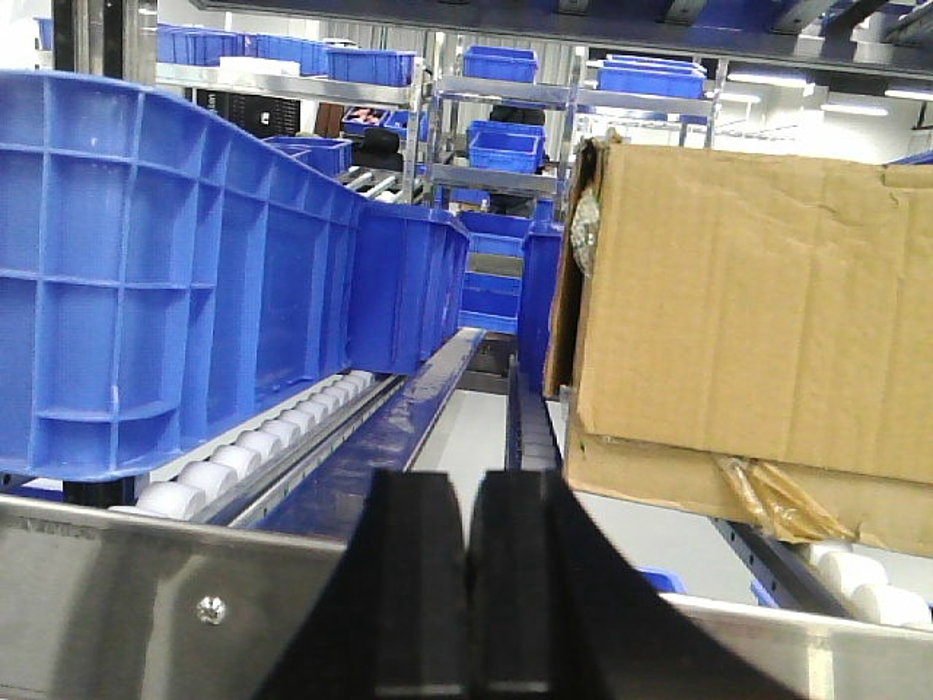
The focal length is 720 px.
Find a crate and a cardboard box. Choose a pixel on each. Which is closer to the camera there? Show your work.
Crate: pixel (394, 64), depth ≈ 262.8 cm
Cardboard box: pixel (755, 306), depth ≈ 38.7 cm
Depths: 38.7 < 262.8
Closer to the camera: cardboard box
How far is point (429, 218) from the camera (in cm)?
71.4
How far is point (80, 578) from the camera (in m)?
0.243
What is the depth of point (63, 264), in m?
0.307
